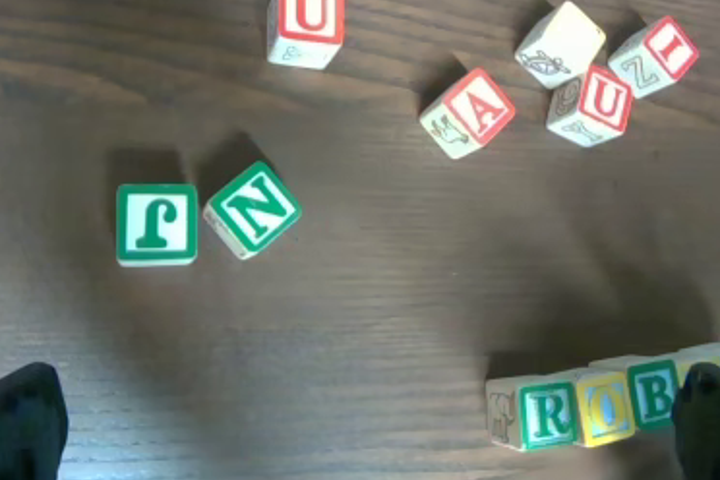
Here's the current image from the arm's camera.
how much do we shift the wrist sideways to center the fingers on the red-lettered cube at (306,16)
left by 0.026 metres

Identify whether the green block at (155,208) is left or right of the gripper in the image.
left

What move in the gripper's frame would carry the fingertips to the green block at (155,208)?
left by 0.082 metres; down by 0.048 metres; forward by 0.147 metres

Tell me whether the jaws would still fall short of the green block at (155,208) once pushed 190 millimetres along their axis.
no

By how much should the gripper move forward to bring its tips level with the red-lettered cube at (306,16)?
about 0.219 metres

